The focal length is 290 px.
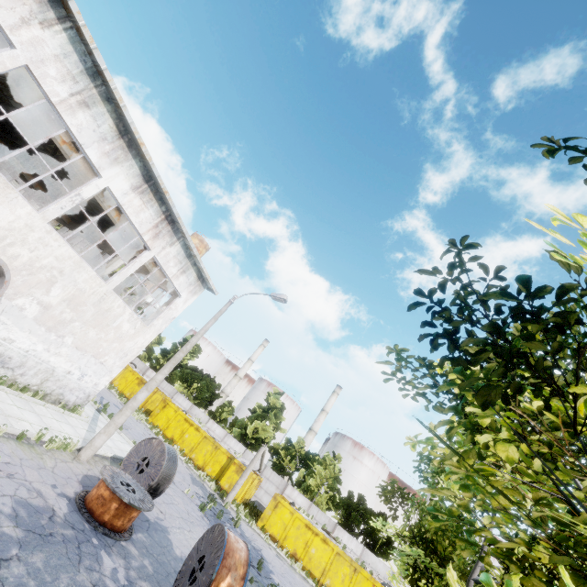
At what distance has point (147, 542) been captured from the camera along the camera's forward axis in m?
9.36

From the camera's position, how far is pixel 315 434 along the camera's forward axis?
61.3 meters

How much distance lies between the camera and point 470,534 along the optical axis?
8.95 ft

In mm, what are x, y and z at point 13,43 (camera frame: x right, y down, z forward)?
(-7988, -7125, 8367)

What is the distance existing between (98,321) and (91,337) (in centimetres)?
85

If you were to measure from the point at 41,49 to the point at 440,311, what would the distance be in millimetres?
13228

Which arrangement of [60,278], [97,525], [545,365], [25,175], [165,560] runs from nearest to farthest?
1. [545,365]
2. [97,525]
3. [165,560]
4. [60,278]
5. [25,175]

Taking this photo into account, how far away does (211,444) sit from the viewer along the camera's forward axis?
26844 mm

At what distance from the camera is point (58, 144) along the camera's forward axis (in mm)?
12570

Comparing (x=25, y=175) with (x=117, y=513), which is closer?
(x=117, y=513)

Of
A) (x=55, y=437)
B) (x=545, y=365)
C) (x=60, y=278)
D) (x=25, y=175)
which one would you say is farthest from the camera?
(x=25, y=175)

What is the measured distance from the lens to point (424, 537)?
31.9 ft

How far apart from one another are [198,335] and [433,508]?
1260 cm

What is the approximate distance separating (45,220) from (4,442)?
7.38 meters

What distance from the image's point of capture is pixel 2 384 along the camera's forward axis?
1145cm

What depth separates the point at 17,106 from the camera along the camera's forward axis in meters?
17.5

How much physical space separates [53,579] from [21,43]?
44.2 ft

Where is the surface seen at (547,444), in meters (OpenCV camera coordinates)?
(2.41, 1.44, 2.79)

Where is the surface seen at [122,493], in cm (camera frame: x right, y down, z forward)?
(-500, 586, 859)

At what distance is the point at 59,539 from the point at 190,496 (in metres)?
12.2

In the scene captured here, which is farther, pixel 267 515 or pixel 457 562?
pixel 267 515

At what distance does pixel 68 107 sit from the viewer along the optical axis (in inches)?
392
